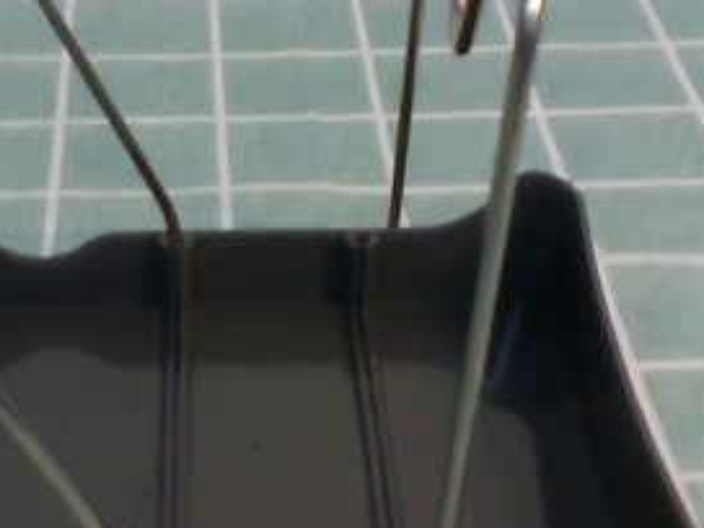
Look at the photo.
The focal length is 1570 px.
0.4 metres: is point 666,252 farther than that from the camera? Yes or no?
Yes
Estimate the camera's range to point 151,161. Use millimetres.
565
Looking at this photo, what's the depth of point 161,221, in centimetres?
53.8
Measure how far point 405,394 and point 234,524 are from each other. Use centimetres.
7.3
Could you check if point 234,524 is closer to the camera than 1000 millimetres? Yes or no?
Yes
